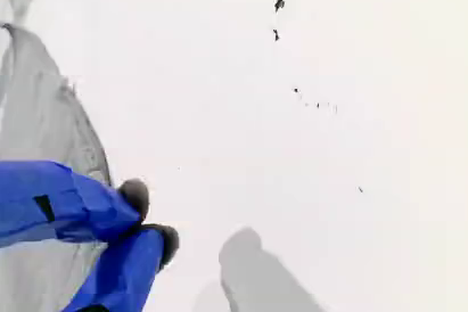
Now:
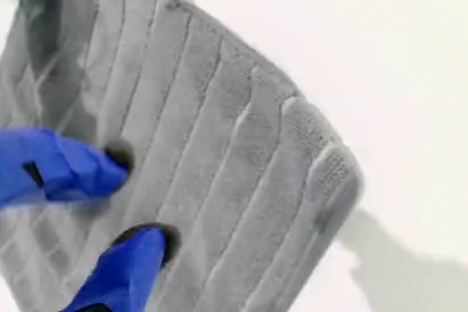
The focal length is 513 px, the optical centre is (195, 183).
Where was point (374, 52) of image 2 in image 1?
[130, 108]
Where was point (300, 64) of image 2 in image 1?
[101, 126]
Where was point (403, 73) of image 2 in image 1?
[140, 121]
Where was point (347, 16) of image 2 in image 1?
[122, 81]
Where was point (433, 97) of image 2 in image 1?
[150, 138]
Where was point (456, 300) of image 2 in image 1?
out of view
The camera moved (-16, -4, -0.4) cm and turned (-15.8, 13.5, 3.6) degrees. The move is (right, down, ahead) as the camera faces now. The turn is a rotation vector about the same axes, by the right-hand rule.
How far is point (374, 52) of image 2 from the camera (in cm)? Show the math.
Match in image 1: (130, 108)
Lens distortion: small
Corrected for the turn = (130, 108) rotated by (15.8, -13.5, -3.6) degrees = (-22, -48)
Parallax in x = -22 - 374 = -396 px
Pixels from centre = -22 - 195 = -217 px
Depth = (focal length * move right - pixels from centre * move ahead) / parallax = (513 * (-16) - (-217) * (-0.4)) / (-396) = (-8208 - 86.8) / (-396) = -8294.8 / (-396) = 20.9 cm
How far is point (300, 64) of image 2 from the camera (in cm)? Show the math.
Match in image 1: (101, 126)
Lens distortion: small
Corrected for the turn = (101, 126) rotated by (15.8, -13.5, -3.6) degrees = (-55, -26)
Parallax in x = -55 - 300 = -355 px
Pixels from centre = -55 - 195 = -250 px
Depth = (focal length * move right - pixels from centre * move ahead) / parallax = (513 * (-16) - (-250) * (-0.4)) / (-355) = (-8208 - 100) / (-355) = -8308 / (-355) = 23.4 cm
